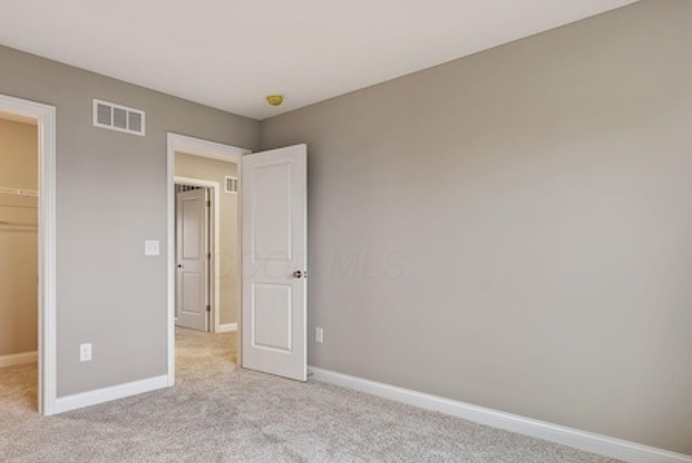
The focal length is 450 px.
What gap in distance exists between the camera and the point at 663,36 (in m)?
2.57

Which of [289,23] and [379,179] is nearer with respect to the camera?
[289,23]

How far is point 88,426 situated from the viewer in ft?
8.79

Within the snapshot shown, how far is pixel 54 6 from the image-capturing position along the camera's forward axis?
2.44 m

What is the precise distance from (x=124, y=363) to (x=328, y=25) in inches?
113

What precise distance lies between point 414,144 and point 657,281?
1.77 metres

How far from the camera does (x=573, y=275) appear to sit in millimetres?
2749

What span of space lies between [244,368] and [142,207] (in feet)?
6.02

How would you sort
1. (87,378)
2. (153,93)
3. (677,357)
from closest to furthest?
(677,357), (87,378), (153,93)

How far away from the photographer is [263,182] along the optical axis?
13.9ft

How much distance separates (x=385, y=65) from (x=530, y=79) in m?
0.99

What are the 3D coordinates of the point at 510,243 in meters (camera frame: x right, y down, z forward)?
(1.05, 0.09, 2.99)

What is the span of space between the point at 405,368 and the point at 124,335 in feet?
7.33

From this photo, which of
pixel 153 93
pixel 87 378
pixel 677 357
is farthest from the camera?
pixel 153 93

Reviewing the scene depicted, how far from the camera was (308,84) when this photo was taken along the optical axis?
12.2ft

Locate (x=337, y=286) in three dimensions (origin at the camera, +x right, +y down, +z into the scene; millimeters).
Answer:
(-89, 491, 3907)

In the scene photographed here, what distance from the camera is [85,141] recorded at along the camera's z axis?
3.21m

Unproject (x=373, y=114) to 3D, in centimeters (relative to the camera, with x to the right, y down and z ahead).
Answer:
(20, -94, 375)

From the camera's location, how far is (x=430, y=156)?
341 centimetres

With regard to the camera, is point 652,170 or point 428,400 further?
point 428,400

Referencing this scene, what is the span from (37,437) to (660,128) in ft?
12.9

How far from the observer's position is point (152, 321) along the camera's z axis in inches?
140

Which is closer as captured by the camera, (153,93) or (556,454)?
(556,454)
